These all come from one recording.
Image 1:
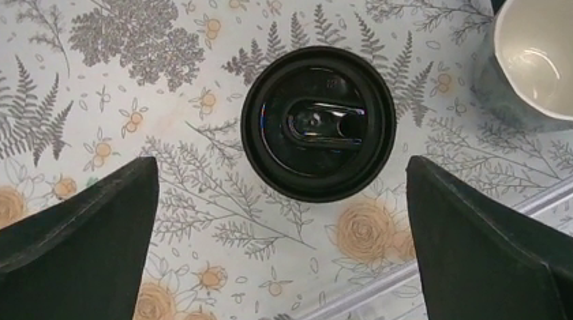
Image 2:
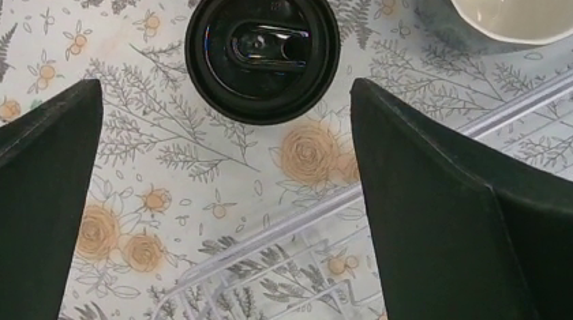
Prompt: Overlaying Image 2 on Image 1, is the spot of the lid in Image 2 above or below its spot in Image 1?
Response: above

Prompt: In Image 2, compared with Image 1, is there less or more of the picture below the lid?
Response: more

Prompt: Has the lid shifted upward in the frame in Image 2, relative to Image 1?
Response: yes

